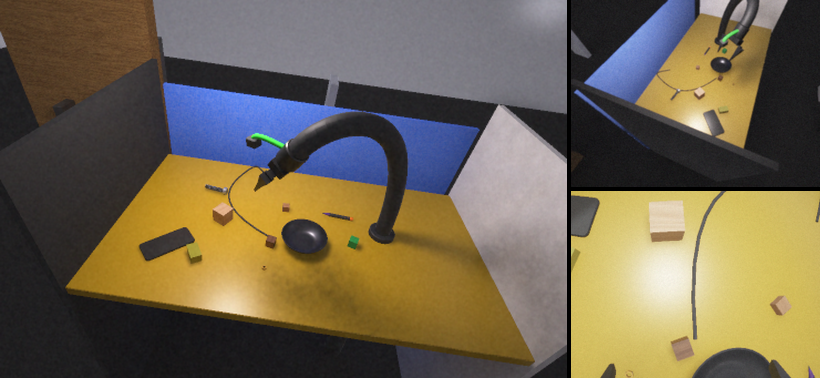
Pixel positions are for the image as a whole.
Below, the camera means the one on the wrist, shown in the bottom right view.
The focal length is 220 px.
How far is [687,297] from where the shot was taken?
1.157ft

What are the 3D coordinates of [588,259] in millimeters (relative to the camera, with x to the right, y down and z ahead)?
(-174, -48, 335)

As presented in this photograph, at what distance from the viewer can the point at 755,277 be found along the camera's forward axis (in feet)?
1.23

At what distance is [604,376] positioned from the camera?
94 millimetres

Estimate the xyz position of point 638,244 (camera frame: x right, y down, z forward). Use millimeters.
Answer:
(-91, -66, 349)

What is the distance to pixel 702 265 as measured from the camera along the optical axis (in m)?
0.36

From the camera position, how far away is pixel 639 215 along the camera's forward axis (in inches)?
13.93

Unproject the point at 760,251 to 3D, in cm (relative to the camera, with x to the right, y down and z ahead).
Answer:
(11.4, -6.0, 37.9)

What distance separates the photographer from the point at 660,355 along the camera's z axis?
33.8cm

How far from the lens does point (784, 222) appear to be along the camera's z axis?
0.39 meters

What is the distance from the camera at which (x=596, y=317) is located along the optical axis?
329mm

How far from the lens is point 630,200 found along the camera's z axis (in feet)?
1.16
